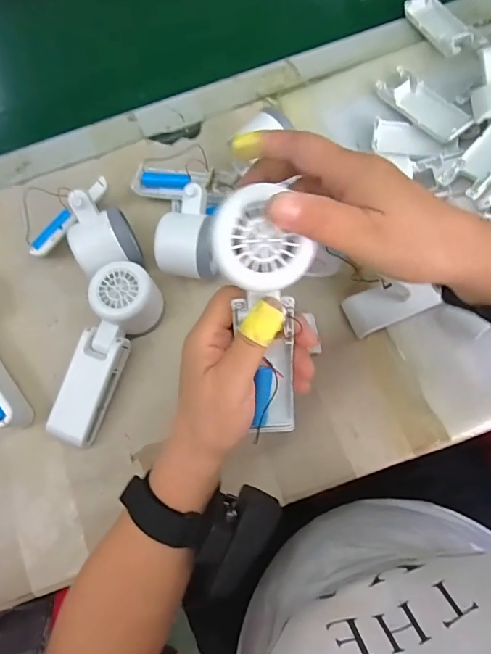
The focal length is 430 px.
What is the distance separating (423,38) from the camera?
1.577 ft

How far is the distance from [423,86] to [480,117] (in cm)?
7.4

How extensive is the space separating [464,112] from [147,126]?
12.86 inches

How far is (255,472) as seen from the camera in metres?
0.380

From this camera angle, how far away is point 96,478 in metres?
0.391

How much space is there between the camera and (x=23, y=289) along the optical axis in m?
0.448

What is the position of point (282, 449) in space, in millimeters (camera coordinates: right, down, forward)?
(34, 112, 388)

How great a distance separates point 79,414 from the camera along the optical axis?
37.7cm

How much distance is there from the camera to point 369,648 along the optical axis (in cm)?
23.9

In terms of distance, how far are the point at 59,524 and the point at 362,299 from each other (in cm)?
34.4

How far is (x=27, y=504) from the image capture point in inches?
15.15

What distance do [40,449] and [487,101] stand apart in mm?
534

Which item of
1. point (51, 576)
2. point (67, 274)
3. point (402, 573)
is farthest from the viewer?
point (67, 274)

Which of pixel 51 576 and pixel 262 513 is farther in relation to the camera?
pixel 51 576

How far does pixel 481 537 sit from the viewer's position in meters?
0.441

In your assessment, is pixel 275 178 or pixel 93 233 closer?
pixel 275 178

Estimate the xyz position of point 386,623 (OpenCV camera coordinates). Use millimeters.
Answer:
(86, 180, 253)

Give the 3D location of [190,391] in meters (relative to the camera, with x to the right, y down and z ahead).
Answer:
(-0.034, 0.041, 0.267)

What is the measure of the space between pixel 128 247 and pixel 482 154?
0.343 meters

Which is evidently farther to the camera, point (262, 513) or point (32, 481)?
point (32, 481)

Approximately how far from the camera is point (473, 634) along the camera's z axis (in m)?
0.223

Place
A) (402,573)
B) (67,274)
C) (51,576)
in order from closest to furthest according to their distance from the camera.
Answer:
(402,573)
(51,576)
(67,274)

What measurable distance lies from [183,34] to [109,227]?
0.396 m
